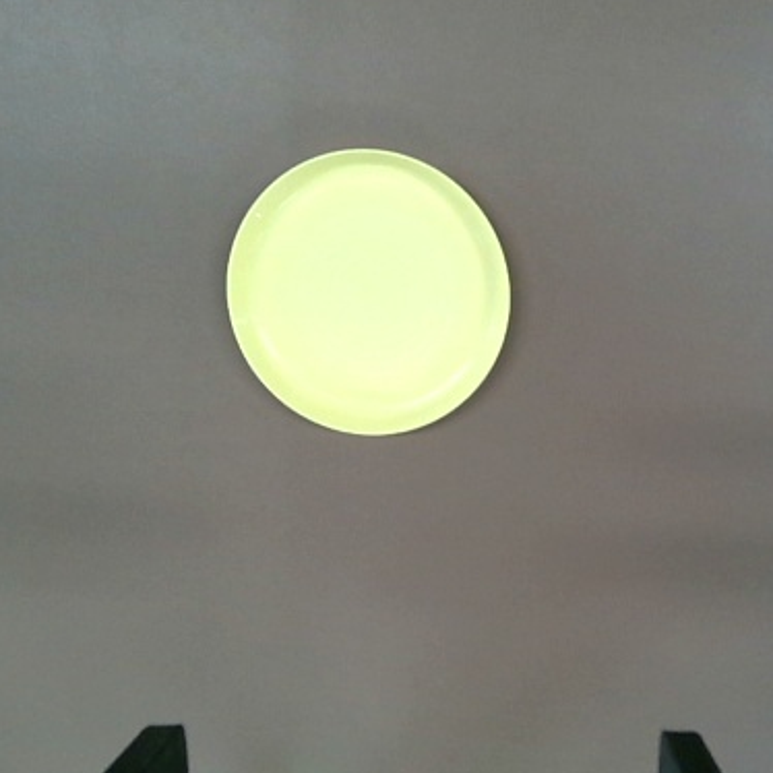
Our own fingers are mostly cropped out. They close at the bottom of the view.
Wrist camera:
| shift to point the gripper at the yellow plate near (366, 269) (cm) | 6.4 left; 14.2 up |
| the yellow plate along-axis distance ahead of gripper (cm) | 38.5 |
